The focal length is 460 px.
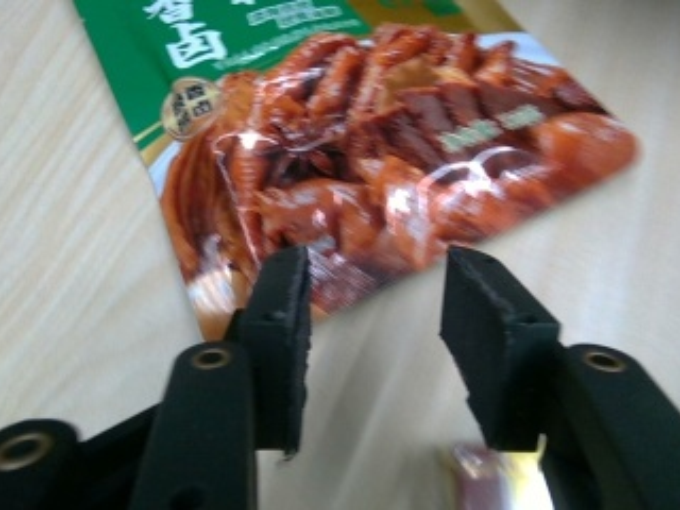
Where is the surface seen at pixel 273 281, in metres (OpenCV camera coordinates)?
(-0.013, 0.005, 0.087)

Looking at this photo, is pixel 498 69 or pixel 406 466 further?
pixel 498 69

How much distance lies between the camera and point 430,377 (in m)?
0.141

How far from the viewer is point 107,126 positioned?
0.580 ft

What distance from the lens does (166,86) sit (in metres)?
0.173

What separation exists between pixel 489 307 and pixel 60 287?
0.139 m

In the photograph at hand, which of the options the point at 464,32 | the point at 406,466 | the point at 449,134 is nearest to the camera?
the point at 406,466

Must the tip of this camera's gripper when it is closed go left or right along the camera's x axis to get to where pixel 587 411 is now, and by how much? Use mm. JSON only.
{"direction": "right", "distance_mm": 24}

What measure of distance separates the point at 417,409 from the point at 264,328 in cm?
8.1

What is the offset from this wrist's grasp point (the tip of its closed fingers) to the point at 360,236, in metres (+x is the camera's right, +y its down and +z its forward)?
(-0.003, -0.013, 0.036)

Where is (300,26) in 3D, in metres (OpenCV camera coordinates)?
(-0.016, -0.090, 0.182)

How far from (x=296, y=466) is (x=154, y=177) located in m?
0.110

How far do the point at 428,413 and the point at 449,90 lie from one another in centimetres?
11.3

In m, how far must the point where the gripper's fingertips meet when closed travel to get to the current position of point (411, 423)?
0.049

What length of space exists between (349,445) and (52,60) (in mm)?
191

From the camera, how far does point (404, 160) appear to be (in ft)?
0.515

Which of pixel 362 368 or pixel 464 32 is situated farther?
pixel 464 32

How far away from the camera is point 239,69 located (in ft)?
0.567

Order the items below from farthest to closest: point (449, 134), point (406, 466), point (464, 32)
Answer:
point (464, 32) > point (449, 134) > point (406, 466)

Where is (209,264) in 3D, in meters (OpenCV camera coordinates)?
(-0.042, 0.003, 0.148)

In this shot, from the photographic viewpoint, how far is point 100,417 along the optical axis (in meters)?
0.137

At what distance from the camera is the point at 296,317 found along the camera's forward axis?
8.0 centimetres

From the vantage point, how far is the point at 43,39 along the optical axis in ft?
0.638

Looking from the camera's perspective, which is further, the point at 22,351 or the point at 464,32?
the point at 464,32

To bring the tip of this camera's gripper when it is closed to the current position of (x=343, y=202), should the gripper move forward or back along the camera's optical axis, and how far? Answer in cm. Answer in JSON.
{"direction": "forward", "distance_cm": 3.8}

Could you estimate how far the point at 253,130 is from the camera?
0.161 meters

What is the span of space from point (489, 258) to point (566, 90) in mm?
112
